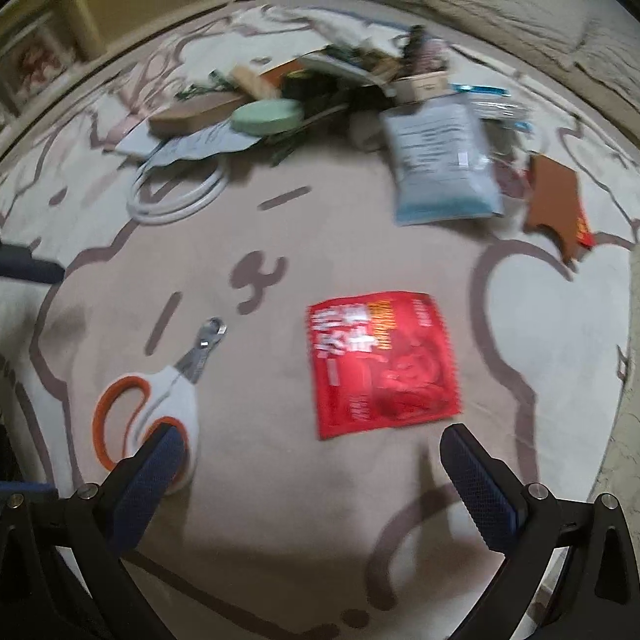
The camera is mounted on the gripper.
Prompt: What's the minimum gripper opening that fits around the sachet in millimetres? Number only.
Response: 67

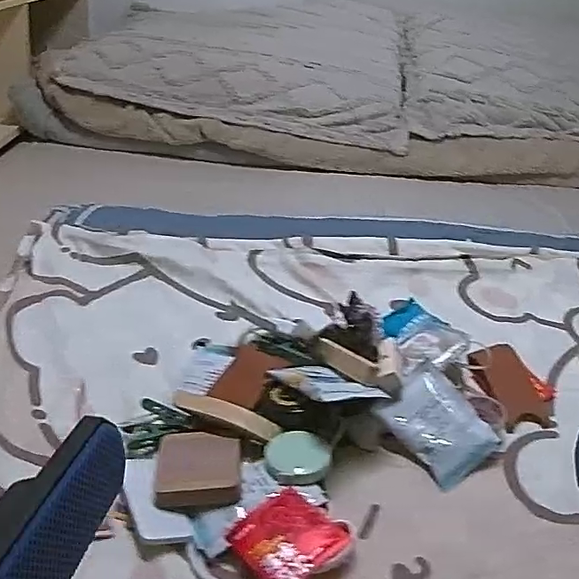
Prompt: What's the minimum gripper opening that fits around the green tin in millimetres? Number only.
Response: 52

